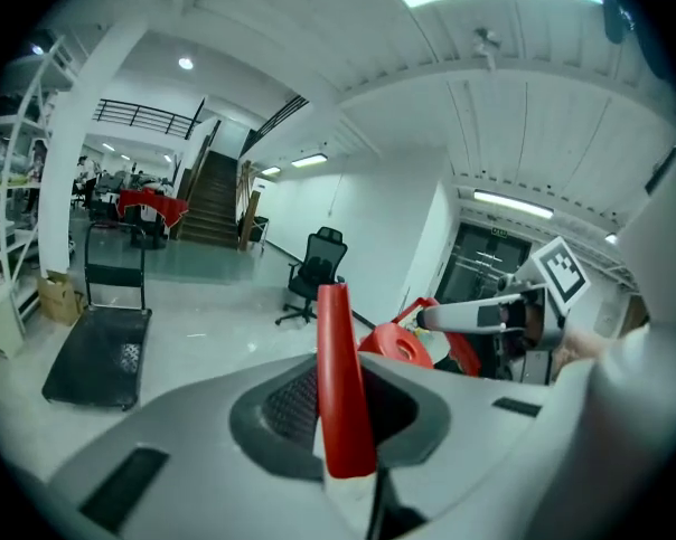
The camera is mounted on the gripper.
In this image, the depth of the surface at [416, 214] is roughly 2.15 m.
Measured from the camera, the surface at [329, 243] is 2.12 m away.
The distance from the camera to the surface at [405, 267] is 2.21 m.
The camera is separated from the surface at [450, 238] by 3.69 m.
The camera depth at the surface at [359, 182] is 2.87 m.
Along the camera's viewing axis, the surface at [185, 341] is 1.03 m out.
